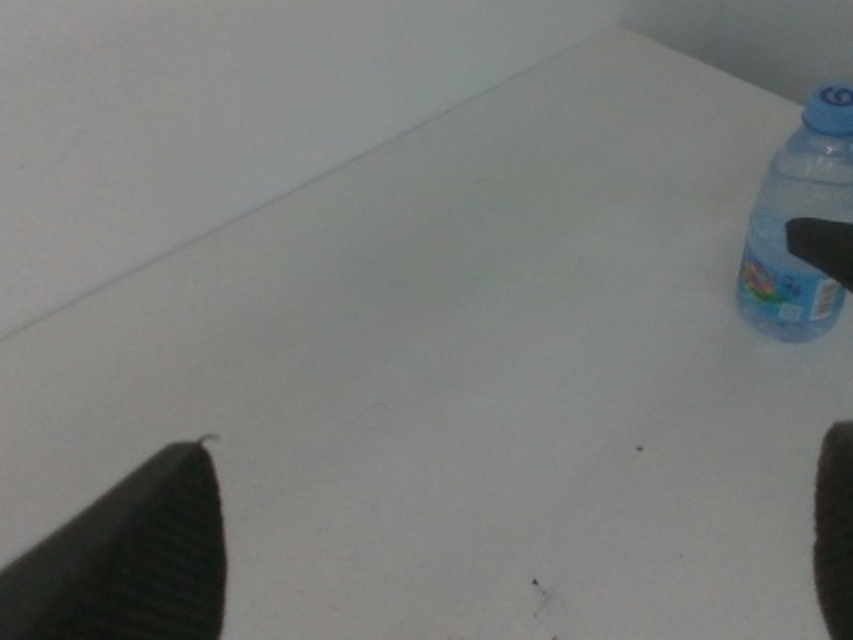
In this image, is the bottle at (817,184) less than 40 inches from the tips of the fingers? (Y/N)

Y

